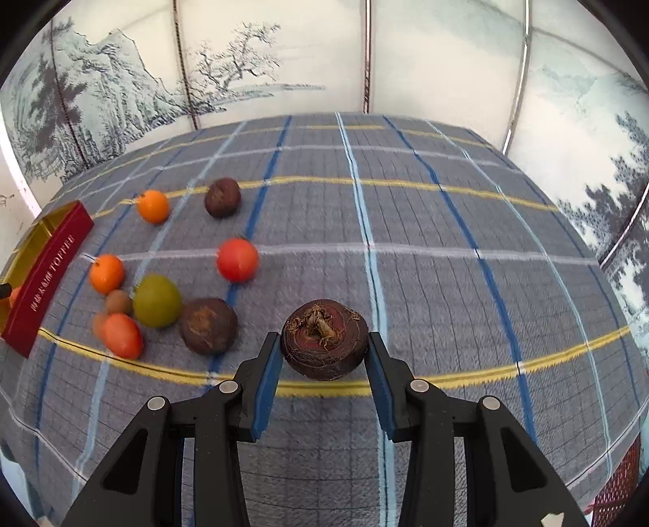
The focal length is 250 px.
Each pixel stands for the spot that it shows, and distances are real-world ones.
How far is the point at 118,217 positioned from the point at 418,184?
1.311ft

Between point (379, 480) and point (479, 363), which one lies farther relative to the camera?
point (479, 363)

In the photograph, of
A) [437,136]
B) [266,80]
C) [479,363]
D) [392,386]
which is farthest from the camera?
[266,80]

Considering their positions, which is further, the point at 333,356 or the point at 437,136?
the point at 437,136

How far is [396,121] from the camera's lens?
1.448ft

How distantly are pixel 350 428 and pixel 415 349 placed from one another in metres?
0.063

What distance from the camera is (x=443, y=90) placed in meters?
0.482

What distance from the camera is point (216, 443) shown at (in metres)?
0.049

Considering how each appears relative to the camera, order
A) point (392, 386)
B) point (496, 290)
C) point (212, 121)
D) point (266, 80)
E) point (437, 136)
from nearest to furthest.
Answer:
point (392, 386) → point (496, 290) → point (437, 136) → point (266, 80) → point (212, 121)

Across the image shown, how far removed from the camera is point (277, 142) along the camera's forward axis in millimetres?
359

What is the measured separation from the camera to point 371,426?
0.116 metres

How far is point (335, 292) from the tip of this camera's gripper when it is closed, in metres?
0.050

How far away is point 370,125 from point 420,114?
0.275 meters

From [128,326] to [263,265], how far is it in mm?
114

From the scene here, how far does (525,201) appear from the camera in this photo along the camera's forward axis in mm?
259

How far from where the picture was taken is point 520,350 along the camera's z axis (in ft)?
0.441

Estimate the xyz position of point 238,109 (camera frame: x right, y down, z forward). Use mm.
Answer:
(-233, -457, 548)

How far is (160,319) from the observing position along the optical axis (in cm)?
14.1

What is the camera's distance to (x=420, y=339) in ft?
0.487

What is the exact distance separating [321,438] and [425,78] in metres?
0.755

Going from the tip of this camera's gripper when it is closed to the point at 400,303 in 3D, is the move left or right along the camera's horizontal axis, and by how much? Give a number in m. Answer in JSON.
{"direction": "right", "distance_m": 0.053}

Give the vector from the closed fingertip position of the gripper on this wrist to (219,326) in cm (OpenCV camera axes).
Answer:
(-6.2, -0.6, 0.7)

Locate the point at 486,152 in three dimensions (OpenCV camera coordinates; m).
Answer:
(0.319, -0.240, 0.366)

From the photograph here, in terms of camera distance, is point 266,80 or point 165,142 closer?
point 165,142

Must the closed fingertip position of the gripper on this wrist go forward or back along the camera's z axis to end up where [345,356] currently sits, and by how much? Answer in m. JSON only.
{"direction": "back", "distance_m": 0.029}

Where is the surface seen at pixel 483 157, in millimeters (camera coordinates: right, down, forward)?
(290, -213, 345)

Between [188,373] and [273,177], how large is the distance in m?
0.233
